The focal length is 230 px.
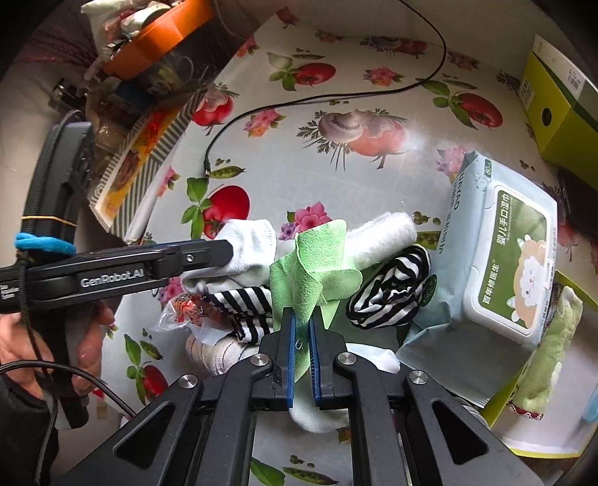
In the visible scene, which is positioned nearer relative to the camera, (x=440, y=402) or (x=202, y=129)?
(x=440, y=402)

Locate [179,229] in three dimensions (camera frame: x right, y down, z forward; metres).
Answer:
(-0.156, -0.032, 0.270)

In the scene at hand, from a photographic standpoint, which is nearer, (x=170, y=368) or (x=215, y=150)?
(x=170, y=368)

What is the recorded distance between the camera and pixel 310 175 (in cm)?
22.6

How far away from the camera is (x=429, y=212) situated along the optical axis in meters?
0.179

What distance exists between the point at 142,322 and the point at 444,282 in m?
0.347

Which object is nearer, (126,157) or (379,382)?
(379,382)

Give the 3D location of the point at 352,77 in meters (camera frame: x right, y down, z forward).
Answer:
(0.077, -0.251, 0.249)

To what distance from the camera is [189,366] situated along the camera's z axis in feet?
0.715

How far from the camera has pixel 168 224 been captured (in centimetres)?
28.0

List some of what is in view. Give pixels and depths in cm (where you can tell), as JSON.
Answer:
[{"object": "wipes pack", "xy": [501, 254]}, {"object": "green cloth", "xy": [310, 277], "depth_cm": 10.9}]

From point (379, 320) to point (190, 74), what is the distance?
556 mm

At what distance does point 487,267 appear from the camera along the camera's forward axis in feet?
0.320

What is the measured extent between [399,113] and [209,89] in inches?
10.65

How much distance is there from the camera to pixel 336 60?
0.882 ft

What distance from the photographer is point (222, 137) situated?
286 millimetres

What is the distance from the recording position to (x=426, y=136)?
0.643ft
